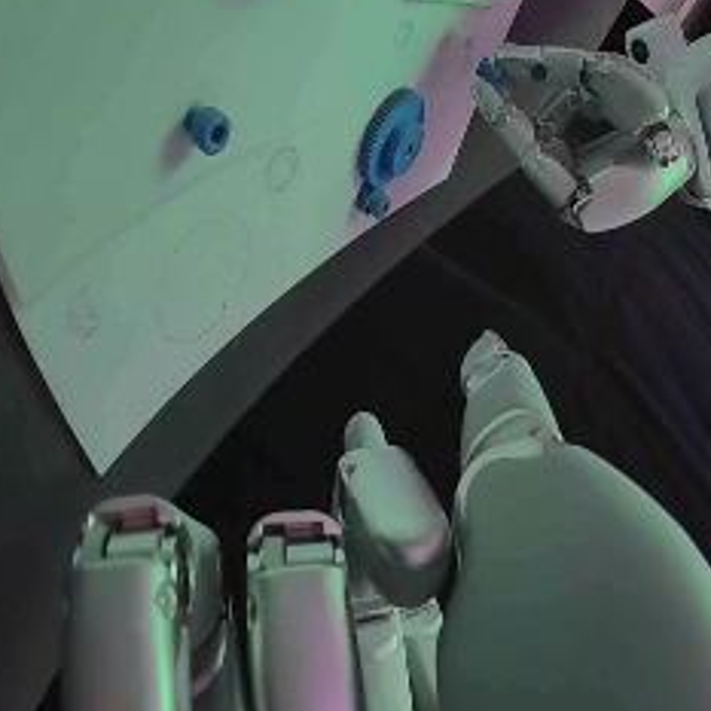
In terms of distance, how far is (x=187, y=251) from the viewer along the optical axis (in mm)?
209

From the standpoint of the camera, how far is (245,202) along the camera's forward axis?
0.741ft

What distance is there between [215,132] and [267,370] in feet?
0.744

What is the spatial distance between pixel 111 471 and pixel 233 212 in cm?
14.2

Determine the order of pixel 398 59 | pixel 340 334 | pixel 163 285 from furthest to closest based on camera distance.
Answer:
pixel 340 334
pixel 398 59
pixel 163 285

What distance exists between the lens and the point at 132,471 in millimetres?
261

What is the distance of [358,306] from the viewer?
46.7 cm

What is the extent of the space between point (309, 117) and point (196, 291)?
0.095 meters

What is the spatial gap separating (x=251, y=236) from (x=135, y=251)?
8.0 centimetres

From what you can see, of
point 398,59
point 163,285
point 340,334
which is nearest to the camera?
point 163,285

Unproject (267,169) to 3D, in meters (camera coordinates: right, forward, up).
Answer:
(-0.050, 0.224, 0.081)

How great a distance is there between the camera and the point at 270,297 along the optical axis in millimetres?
303

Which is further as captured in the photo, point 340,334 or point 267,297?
point 340,334

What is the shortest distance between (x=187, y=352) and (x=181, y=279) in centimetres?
5.0

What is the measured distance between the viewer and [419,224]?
49.7 centimetres

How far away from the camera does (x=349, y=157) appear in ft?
0.919

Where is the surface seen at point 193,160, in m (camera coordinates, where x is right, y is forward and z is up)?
(-0.073, 0.178, 0.070)

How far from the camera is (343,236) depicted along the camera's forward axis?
0.339m

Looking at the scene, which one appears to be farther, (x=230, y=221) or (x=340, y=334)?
(x=340, y=334)

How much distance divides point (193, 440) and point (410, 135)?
0.787ft

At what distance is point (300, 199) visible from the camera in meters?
0.266

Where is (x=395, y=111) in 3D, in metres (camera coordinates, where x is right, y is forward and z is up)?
(0.020, 0.272, 0.133)
